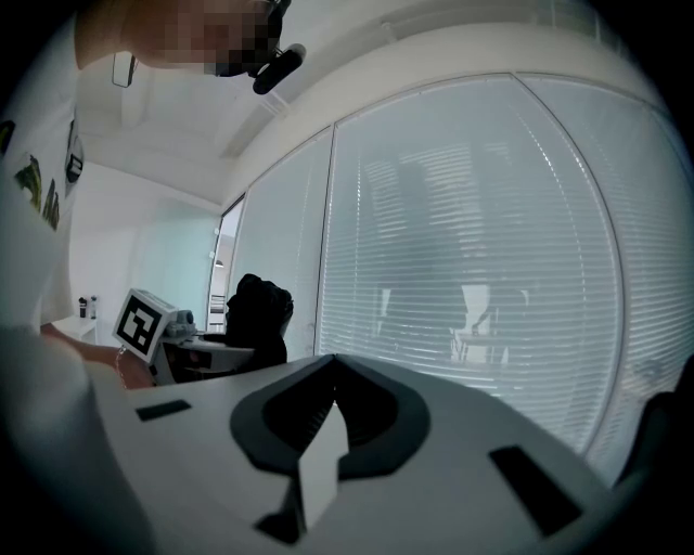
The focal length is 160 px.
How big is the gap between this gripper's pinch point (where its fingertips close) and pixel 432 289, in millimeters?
453

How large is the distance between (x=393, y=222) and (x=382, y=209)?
0.252 feet

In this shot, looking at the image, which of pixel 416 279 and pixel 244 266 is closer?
pixel 416 279

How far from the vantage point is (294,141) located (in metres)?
1.103

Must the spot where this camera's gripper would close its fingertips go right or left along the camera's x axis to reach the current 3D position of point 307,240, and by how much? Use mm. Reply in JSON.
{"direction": "left", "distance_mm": 192}

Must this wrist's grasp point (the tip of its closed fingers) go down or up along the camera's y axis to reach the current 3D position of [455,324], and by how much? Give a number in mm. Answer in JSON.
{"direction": "down", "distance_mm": 89}

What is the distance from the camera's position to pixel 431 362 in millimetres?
439

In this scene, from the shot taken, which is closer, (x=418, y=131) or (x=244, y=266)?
(x=418, y=131)

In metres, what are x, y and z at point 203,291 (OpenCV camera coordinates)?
(-1.877, 0.194, 1.742)

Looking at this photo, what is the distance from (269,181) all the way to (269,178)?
0.048 metres

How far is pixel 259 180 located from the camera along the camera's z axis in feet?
4.325

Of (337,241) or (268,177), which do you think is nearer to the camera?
(337,241)

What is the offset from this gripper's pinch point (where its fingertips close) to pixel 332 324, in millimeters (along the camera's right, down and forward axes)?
(-51, 144, 543)

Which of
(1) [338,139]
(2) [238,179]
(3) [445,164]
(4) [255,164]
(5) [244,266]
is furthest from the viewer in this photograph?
(2) [238,179]

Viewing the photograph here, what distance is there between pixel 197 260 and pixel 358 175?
2.270 meters

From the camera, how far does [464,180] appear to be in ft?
1.444

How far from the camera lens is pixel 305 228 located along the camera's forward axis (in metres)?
0.833

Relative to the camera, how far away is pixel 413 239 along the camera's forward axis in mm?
522

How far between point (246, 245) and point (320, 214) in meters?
0.800

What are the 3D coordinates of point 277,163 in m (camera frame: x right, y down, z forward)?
(-0.601, -0.977, 1.189)

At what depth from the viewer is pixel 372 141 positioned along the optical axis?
680 millimetres

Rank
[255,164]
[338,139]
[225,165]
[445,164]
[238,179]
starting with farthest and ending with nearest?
1. [225,165]
2. [238,179]
3. [255,164]
4. [338,139]
5. [445,164]

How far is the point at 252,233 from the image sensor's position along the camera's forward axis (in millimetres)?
1180

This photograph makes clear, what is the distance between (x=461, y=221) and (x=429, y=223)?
0.101m

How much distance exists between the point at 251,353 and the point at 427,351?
0.480 metres

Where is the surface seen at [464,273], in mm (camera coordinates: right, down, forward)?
(348, -8, 424)

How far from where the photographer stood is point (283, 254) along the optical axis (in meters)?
0.903
